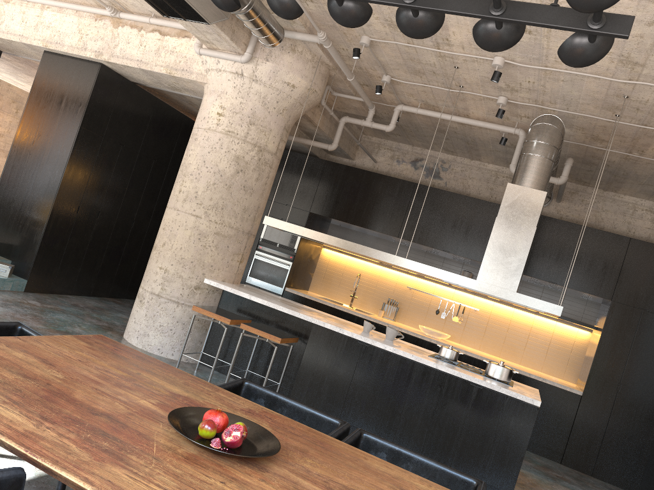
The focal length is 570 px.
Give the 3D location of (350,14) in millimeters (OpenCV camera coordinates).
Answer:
(97, -938, 2300)

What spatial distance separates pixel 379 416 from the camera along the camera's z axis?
17.2 feet

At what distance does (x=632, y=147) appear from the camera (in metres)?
6.32

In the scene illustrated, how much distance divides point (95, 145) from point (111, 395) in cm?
591

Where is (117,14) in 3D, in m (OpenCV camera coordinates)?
(-2.51, -2.75, 6.77)

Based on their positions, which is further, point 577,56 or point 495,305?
point 495,305

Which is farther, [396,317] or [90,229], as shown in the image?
[396,317]

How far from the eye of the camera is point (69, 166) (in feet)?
23.3

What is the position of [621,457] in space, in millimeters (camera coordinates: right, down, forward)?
(3610, 2614, 6952)

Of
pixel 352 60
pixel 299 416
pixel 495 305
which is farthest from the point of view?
pixel 495 305

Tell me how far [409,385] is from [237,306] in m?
2.12

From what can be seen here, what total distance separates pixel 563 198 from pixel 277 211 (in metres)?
4.37

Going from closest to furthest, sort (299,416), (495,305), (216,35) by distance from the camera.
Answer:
(299,416) < (216,35) < (495,305)

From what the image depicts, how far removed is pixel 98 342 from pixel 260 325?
9.48ft

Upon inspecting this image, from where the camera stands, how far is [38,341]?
8.57ft

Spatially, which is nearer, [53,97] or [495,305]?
[53,97]

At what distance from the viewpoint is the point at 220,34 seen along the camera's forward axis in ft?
18.2

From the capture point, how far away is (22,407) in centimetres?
185

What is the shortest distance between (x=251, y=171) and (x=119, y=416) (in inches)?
176

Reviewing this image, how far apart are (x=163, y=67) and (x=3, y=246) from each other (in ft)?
10.2

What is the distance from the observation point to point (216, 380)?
19.2 feet

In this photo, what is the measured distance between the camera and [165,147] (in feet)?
28.3

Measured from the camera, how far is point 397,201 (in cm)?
832
